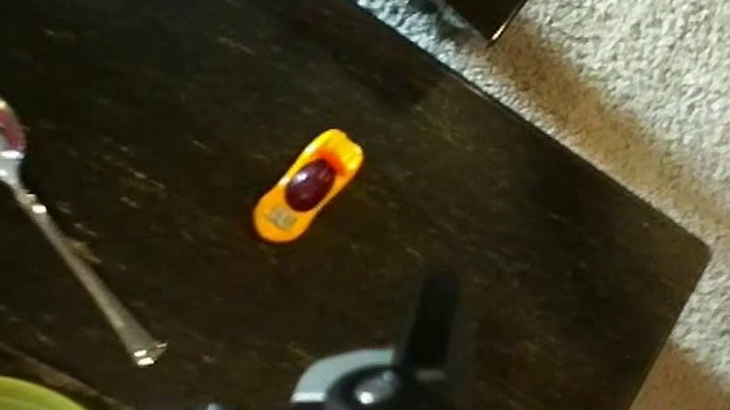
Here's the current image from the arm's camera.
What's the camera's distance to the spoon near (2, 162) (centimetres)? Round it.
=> Approximately 57 cm
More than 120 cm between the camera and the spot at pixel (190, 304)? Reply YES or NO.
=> NO
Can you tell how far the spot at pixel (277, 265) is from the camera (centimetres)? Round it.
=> Approximately 61 cm
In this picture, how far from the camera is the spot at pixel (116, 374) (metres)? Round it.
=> Approximately 0.60 m
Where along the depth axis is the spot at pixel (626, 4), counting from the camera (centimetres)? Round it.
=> Approximately 107 cm
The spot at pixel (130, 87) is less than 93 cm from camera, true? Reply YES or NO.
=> YES
